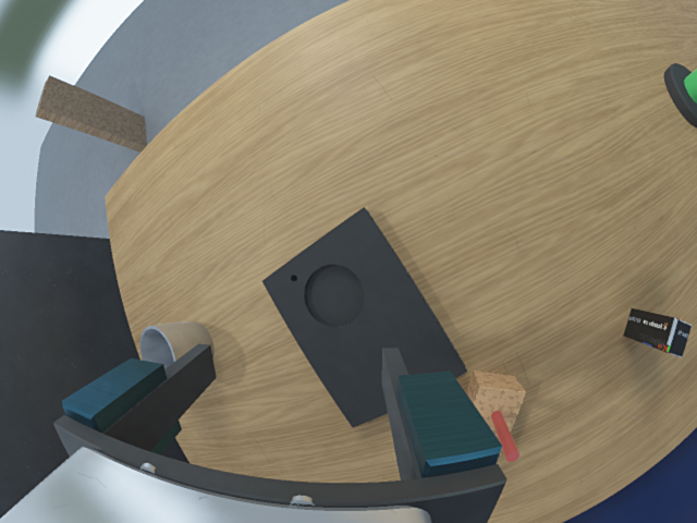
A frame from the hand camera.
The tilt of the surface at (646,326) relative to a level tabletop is 90°.
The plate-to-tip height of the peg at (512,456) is 56 millimeters.
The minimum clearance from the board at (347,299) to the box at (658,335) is 168 millimeters.
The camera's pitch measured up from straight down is 15°.
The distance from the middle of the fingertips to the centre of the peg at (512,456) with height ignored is 139 millimeters.
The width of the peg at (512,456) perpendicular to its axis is 9 millimeters.
